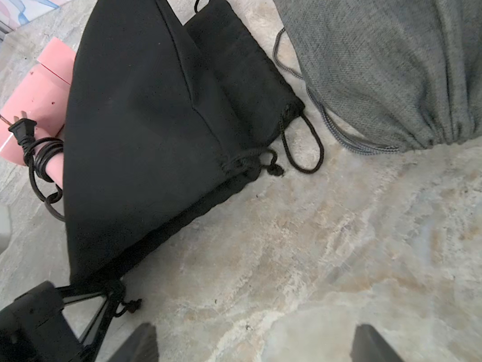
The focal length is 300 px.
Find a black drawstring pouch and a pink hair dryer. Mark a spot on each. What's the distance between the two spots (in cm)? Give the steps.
Black drawstring pouch: at (180, 110), depth ≈ 27.1 cm
Pink hair dryer: at (39, 97), depth ≈ 39.0 cm
Gap across the image ≈ 21.5 cm
Depth gap = 39.0 − 27.1 = 11.9 cm
Straight-line distance = √(gap across the image² + depth gap²) = √(21.5² + 11.9²) = 24.6 cm
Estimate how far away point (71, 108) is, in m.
0.286
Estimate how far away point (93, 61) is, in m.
0.285
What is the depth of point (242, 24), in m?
0.352
